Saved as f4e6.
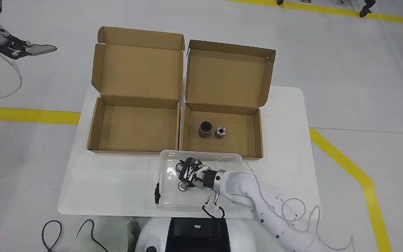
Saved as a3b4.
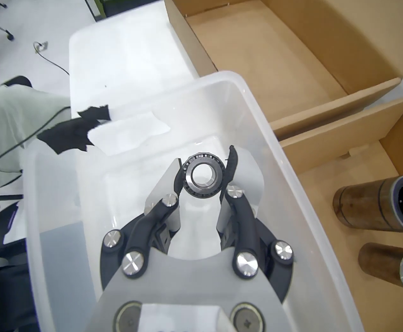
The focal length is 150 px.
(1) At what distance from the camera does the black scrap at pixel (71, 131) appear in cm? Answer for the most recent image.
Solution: 12.0 centimeters.
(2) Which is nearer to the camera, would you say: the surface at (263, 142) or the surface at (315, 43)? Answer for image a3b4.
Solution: Looks like the surface at (263, 142).
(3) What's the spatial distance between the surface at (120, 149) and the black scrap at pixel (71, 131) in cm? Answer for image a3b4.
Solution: They're about 5.5 centimeters apart.
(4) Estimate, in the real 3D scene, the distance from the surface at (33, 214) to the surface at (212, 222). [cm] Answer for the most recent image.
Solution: Approximately 16.3 centimeters.
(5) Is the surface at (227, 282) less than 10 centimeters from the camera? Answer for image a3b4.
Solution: yes
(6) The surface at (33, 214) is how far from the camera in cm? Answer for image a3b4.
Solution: Somewhere near 10.2 centimeters.
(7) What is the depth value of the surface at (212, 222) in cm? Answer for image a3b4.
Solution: Maybe 18.5 centimeters.
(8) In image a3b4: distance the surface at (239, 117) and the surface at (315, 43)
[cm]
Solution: Just about 23.9 centimeters.
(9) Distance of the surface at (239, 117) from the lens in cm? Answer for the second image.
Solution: Depth: 13.7 centimeters.
